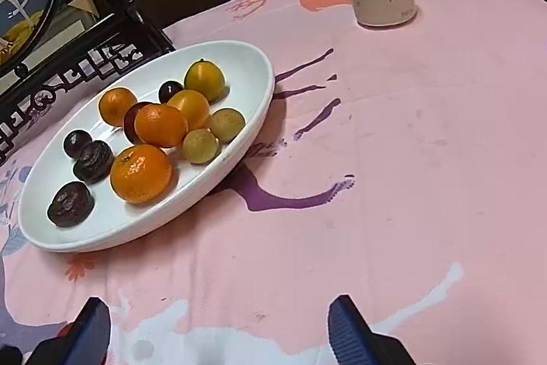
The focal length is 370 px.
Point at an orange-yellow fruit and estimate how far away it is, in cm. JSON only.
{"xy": [140, 175], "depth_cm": 25.0}
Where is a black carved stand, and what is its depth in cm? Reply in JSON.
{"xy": [124, 40], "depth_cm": 46.5}
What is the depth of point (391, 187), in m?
0.19
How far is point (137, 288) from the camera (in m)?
0.23
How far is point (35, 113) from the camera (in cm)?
48.8
